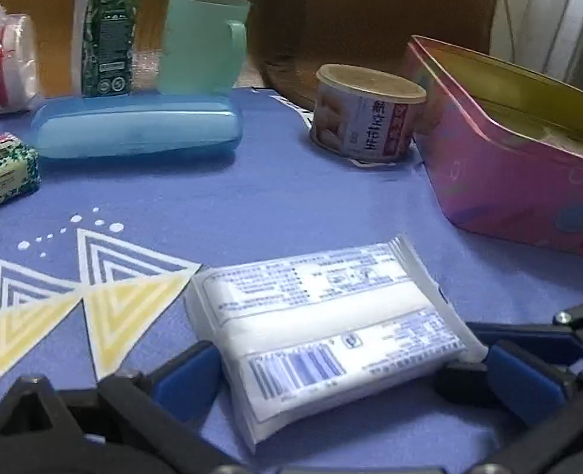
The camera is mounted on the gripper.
What's the range from the camera to the point at column 528, row 467 in inches? Return JSON.

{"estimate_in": 2.1}

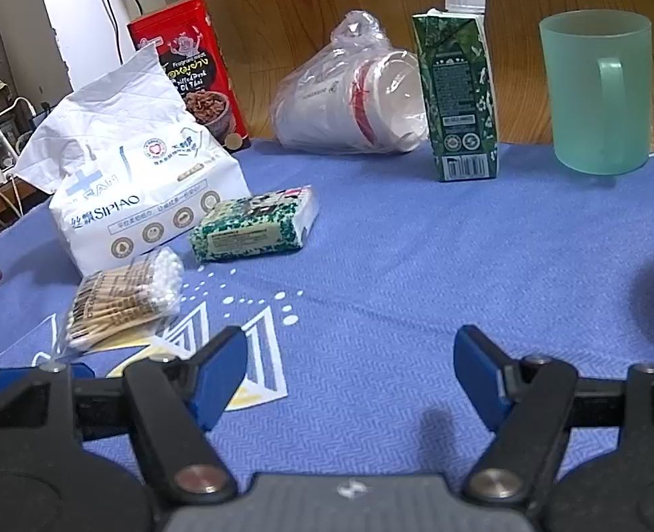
What's the range from the camera to the point at column 401, row 183 in inches? Return JSON.

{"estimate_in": 13.9}

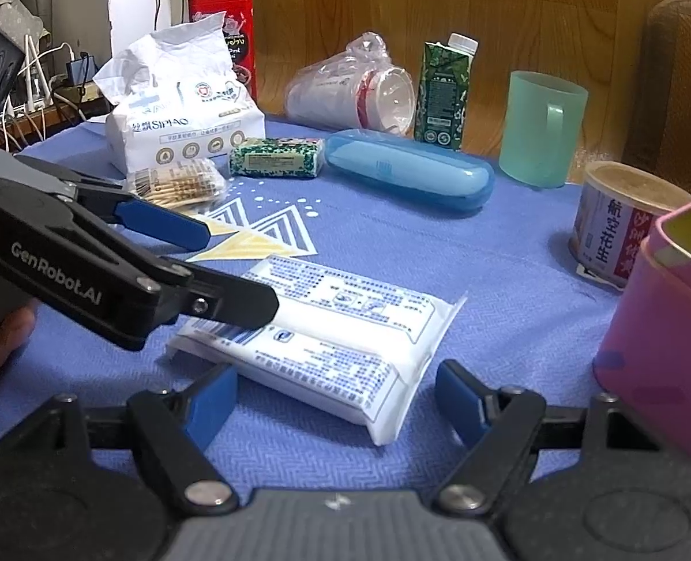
What's the range from the camera to the point at column 384, row 261 in inches? Return JSON.

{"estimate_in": 9.2}

